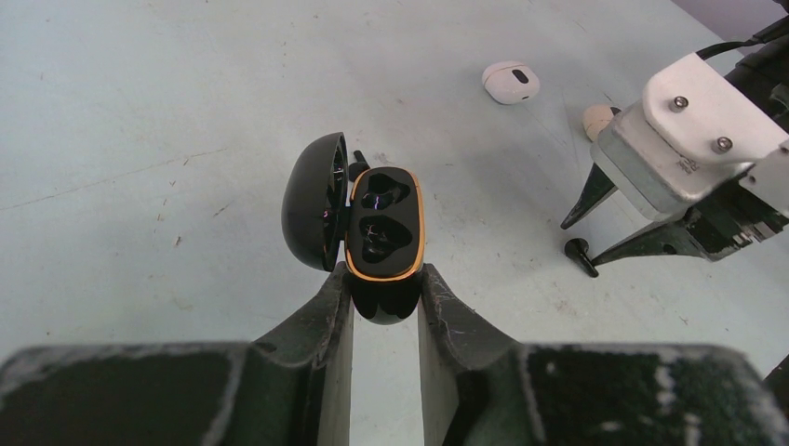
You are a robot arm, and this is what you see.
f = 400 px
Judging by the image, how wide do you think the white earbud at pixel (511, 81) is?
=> 5.1 cm
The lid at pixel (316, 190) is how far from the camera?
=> That's 10.5 cm.
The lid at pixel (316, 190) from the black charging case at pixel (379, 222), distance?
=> approx 2.2 cm
